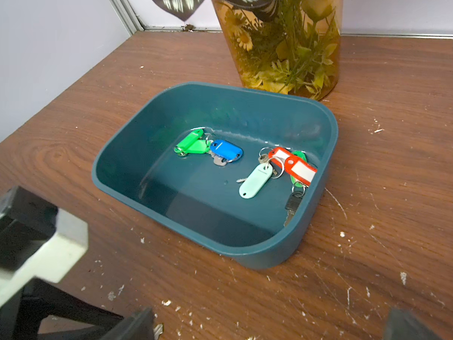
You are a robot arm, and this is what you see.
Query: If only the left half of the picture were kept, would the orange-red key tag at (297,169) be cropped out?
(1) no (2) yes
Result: (2) yes
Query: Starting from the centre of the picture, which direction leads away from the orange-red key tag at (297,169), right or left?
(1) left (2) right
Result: (1) left
